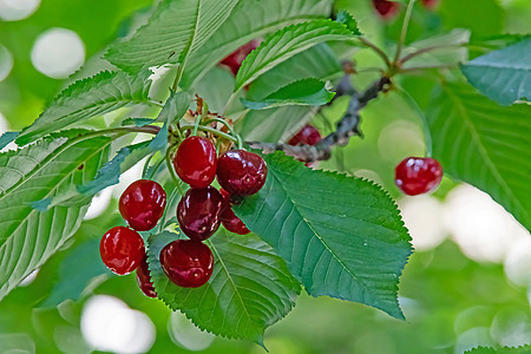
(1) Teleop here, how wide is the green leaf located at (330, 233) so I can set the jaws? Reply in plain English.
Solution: Close to 5.0 centimeters.
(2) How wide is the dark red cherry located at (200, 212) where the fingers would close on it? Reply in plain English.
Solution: Just about 1.9 centimeters.
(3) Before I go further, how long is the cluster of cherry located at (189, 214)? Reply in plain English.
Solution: Looks like 7.7 centimeters.
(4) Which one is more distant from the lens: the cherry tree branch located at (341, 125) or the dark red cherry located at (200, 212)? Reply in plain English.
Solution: The cherry tree branch lies farther out.
